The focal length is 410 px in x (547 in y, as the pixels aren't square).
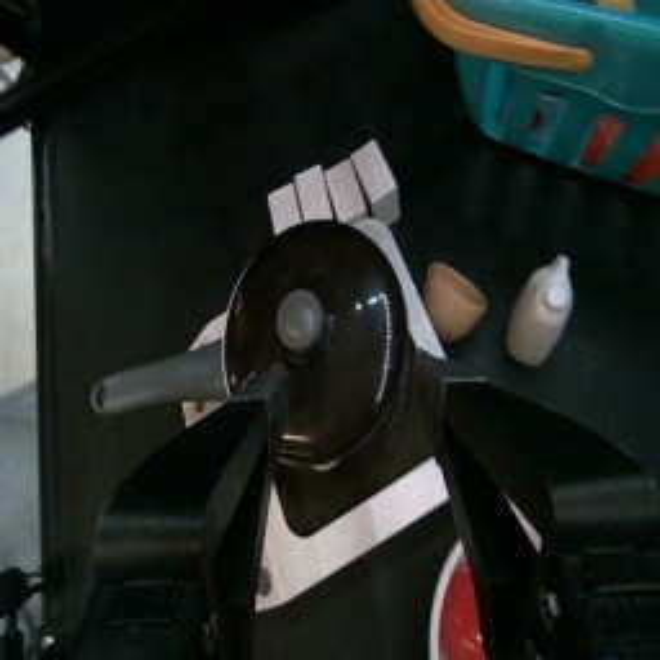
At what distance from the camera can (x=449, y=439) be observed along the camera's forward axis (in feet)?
0.395

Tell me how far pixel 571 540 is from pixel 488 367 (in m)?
0.233

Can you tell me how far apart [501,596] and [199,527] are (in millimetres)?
75

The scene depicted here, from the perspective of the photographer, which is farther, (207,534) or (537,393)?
(537,393)

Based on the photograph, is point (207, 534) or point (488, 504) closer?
point (207, 534)

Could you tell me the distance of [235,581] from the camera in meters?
0.102

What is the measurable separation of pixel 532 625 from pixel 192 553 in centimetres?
6.6

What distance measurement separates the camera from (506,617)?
0.321 feet

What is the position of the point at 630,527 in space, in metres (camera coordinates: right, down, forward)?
(0.053, 0.026, 0.070)

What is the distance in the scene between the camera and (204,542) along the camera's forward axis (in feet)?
0.234

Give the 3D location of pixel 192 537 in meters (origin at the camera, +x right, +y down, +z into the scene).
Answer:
(-0.024, 0.027, 0.070)

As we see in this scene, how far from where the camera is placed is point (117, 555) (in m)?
0.070

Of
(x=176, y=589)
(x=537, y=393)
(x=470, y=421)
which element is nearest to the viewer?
(x=176, y=589)

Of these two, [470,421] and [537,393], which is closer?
[470,421]

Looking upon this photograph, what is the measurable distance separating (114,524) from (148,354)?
13.03 inches

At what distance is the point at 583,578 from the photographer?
68 millimetres

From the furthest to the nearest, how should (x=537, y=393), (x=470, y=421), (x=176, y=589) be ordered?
(x=537, y=393), (x=470, y=421), (x=176, y=589)

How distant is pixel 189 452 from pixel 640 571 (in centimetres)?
8.7

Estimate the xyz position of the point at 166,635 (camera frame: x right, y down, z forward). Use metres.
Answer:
(-0.026, 0.037, 0.065)

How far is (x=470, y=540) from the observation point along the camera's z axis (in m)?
0.107

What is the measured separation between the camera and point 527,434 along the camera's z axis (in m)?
0.087

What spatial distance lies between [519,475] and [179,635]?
0.216 feet

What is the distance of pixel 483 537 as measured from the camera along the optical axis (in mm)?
106
